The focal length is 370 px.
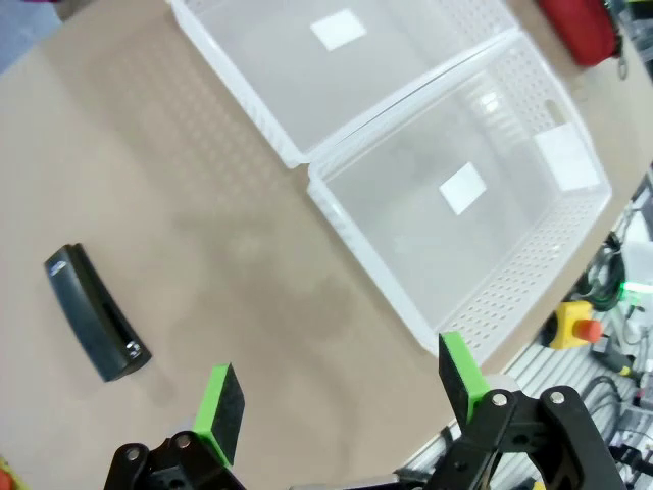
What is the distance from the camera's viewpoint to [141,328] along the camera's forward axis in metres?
0.29

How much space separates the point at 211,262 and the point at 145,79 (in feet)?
0.60

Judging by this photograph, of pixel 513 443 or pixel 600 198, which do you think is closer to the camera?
pixel 513 443

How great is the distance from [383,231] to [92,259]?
0.27 m

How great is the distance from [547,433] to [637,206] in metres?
0.86

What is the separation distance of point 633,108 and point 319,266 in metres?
0.64

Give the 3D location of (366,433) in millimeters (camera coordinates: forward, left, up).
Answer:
(341, -40, -183)

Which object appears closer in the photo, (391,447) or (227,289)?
(227,289)

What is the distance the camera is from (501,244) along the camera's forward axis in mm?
377

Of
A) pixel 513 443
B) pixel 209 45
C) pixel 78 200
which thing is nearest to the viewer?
pixel 513 443

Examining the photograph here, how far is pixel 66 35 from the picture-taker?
265mm

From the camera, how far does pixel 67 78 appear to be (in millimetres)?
269

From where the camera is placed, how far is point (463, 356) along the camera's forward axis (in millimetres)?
118

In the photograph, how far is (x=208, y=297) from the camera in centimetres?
30.6

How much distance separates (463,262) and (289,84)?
0.808ft

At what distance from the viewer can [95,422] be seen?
0.906 ft

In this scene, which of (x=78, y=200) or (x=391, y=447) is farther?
(x=391, y=447)

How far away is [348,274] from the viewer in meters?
0.34

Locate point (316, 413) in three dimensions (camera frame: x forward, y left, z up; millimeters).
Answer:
(329, 9, -155)

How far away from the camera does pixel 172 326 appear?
0.30 meters

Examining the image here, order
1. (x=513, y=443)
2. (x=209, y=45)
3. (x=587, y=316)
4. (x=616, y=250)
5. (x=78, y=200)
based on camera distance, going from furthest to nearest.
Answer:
(x=616, y=250)
(x=587, y=316)
(x=78, y=200)
(x=209, y=45)
(x=513, y=443)

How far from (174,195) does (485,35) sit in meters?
0.36

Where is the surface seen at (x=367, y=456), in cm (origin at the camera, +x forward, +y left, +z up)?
(34.2, -4.3, -21.3)
